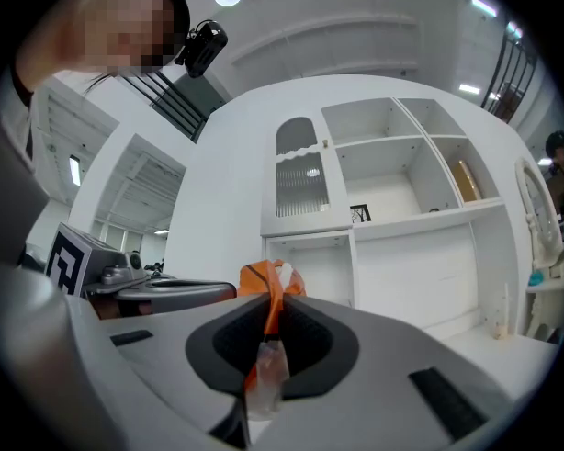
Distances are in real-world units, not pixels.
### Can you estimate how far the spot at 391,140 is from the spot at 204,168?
150.9 centimetres

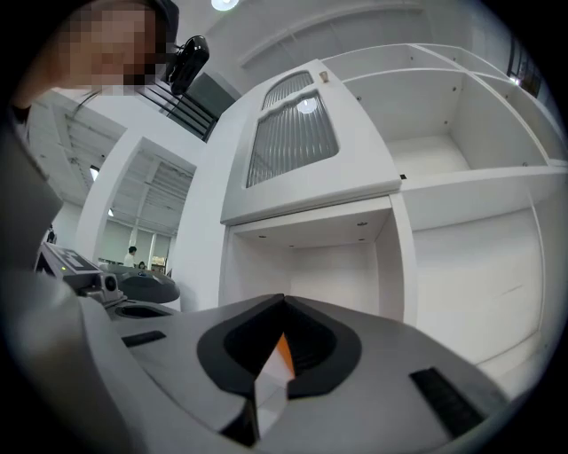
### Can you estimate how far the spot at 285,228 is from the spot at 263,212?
4.2 centimetres

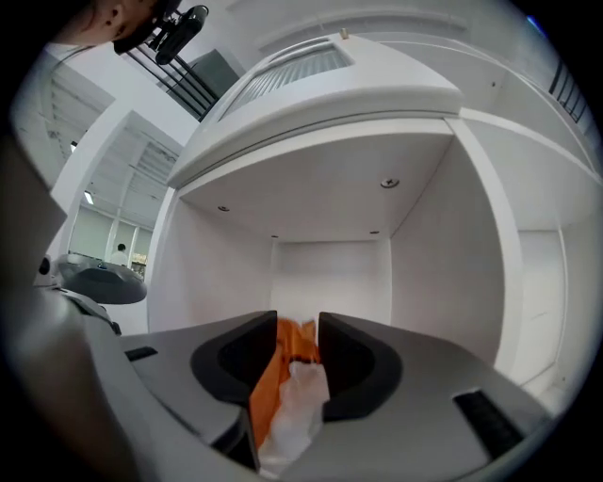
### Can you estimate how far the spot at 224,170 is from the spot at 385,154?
12.3 centimetres

